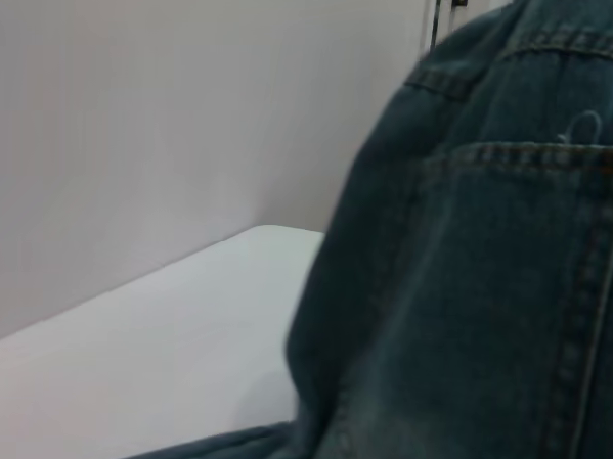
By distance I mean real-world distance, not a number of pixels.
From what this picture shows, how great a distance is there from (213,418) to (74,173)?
0.223 meters

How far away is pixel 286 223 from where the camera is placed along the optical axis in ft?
2.587

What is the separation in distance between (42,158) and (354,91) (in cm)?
54.9

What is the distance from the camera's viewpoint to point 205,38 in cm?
57.4

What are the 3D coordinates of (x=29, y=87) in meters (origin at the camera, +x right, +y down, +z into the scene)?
(-0.183, -0.094, 0.414)

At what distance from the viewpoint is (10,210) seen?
0.421 m

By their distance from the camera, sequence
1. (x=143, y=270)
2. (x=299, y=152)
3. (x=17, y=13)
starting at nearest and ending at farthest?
(x=17, y=13)
(x=143, y=270)
(x=299, y=152)

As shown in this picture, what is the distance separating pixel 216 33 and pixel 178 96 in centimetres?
7.9

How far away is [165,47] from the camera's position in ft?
1.731

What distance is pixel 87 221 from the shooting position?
0.486 meters

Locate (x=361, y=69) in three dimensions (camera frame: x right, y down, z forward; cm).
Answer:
(8.0, -23.3, 90.6)

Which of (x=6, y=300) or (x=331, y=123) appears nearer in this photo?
(x=6, y=300)

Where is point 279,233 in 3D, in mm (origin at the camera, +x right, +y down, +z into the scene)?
(-31, 5, 721)

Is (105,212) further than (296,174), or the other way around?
(296,174)

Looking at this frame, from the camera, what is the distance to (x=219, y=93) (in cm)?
60.8

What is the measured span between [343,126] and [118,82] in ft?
1.465

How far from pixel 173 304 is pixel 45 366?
0.126m

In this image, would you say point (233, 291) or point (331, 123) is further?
point (331, 123)

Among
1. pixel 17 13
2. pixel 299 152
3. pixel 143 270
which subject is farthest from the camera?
pixel 299 152

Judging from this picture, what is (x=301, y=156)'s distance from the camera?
0.791 meters

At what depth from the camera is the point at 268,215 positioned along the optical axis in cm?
74.6

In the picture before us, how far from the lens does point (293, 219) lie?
2.634ft

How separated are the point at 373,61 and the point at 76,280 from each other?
60.5cm
